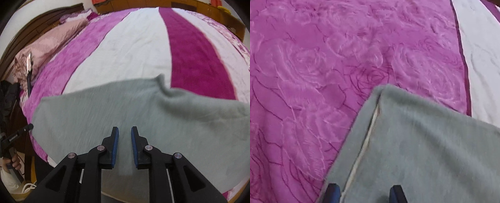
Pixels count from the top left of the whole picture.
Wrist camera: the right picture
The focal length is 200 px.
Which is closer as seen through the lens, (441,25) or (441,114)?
(441,114)

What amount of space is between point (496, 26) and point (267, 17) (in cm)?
78.1

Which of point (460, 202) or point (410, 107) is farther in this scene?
point (410, 107)

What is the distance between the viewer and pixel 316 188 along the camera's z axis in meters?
0.12

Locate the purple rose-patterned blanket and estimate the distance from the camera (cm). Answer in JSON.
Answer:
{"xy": [313, 55], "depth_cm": 21.0}

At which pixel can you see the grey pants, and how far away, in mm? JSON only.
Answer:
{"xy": [461, 163], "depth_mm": 158}

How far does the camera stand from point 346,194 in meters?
0.12

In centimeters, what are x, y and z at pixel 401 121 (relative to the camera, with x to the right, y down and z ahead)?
(2.3, 1.7, 17.0)

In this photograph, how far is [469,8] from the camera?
2.176 feet

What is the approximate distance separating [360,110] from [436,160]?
0.248ft

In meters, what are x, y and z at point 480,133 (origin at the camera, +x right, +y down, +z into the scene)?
(0.117, 0.031, 0.194)

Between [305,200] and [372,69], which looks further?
[372,69]

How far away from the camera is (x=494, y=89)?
0.29 meters

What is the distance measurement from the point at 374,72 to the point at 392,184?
125mm

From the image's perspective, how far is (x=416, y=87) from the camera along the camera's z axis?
218mm

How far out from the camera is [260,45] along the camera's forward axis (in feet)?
0.62

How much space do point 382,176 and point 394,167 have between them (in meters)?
0.01

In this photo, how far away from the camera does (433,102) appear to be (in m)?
0.20

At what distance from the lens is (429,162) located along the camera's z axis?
151 mm

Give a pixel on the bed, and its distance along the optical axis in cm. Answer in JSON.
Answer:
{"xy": [294, 87], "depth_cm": 16.2}
